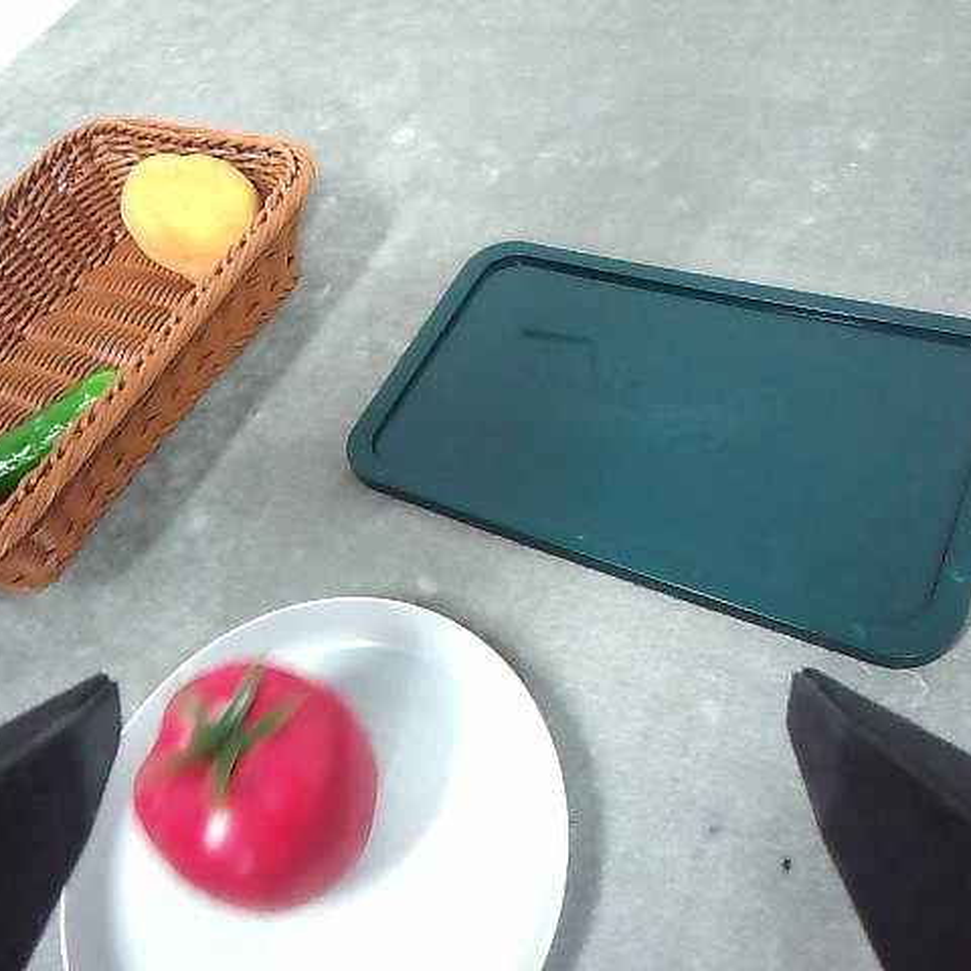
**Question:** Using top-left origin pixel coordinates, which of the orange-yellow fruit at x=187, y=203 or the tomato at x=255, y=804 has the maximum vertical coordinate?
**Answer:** the tomato

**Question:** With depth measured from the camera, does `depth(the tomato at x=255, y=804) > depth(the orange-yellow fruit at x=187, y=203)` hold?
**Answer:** no

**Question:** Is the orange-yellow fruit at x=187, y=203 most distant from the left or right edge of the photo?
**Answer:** right

